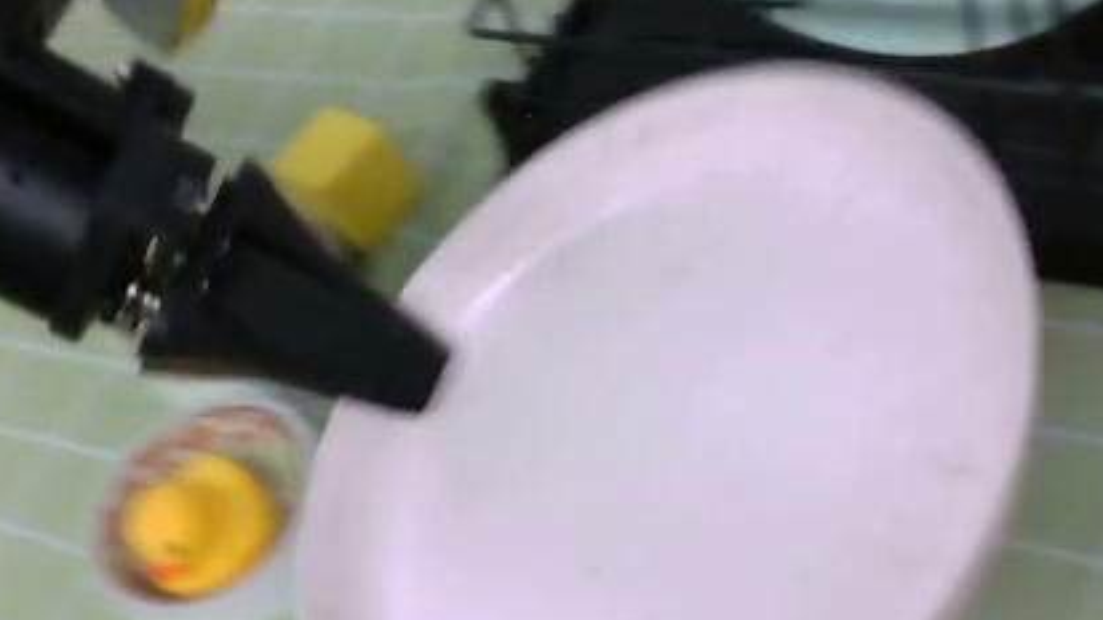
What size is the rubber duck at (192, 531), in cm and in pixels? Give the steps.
Real size ≈ 4.7 cm
Endpoints: (143, 562), (264, 488)
Apparent size = √((264 - 143)² + (562 - 488)²) = 142 px
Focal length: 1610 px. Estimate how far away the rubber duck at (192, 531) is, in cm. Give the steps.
Distance from the camera = focal length × real size / apparent size = 1610 × 4.7 / 142 = 53.3 cm
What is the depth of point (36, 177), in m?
0.36
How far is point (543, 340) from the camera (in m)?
0.44
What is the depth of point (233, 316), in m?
0.38
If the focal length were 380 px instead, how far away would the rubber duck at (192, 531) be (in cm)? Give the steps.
Distance from the camera = focal length × real size / apparent size = 380 × 4.7 / 142 = 12.6 cm
